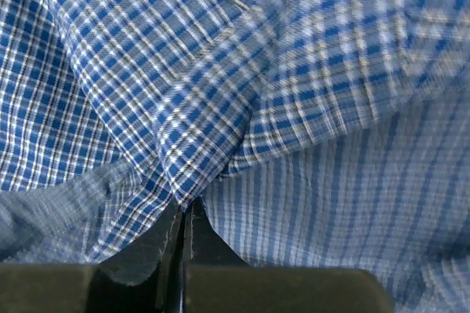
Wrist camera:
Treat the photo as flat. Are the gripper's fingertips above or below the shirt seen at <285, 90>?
below

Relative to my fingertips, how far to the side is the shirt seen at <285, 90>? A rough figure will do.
right by 38 millimetres

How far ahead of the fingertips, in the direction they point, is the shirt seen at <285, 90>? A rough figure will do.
21 millimetres

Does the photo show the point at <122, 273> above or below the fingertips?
below

